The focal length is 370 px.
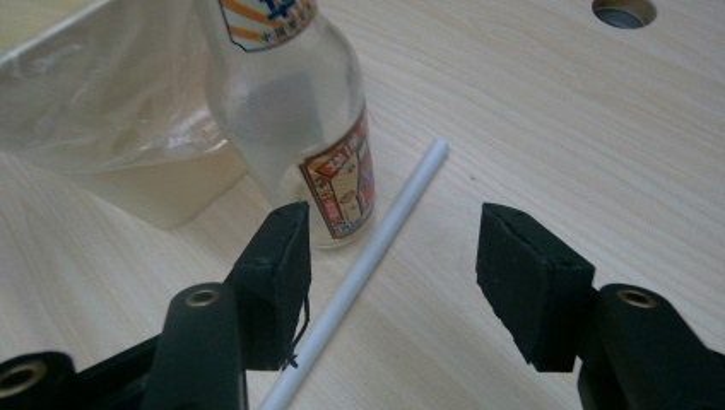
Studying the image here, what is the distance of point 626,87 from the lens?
27.7 centimetres

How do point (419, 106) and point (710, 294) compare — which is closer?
point (710, 294)

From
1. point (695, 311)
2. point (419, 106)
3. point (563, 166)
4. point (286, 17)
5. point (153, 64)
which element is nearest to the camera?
point (286, 17)

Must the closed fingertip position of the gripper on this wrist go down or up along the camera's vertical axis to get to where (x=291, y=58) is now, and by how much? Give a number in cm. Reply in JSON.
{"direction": "up", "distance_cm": 5.3}

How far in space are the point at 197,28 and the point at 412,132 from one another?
0.158 metres

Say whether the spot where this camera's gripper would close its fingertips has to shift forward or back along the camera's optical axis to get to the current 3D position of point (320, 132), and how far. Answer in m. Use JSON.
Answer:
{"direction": "forward", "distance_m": 0.025}

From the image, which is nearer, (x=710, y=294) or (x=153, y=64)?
(x=153, y=64)

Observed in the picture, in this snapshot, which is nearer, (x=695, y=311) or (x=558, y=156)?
(x=695, y=311)

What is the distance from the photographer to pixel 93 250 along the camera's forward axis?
0.844 ft

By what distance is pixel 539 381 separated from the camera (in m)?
0.197

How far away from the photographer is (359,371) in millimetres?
208

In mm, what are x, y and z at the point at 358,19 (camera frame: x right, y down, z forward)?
(-3, -168, 337)

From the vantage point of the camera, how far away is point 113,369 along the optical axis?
61 millimetres

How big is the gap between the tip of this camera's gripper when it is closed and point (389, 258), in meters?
0.126

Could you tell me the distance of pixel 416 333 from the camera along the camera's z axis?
0.701ft

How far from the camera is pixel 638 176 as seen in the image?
244mm

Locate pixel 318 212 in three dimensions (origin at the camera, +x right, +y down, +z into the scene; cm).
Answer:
(-2.1, 0.4, 18.6)

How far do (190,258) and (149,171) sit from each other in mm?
70

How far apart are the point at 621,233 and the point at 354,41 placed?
0.251 meters

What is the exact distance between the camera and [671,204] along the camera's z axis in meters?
0.234

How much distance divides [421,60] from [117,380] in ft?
0.989

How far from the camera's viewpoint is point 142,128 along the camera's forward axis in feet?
0.598

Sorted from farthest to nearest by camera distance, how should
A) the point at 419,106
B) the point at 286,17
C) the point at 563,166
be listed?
the point at 419,106, the point at 563,166, the point at 286,17

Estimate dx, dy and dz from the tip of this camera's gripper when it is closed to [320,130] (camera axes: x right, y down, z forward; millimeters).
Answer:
(-24, -34, 25)

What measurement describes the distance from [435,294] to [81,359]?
0.718 ft

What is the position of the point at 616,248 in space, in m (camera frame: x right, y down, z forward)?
(0.155, 0.027, 0.224)

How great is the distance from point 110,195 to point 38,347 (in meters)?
0.115
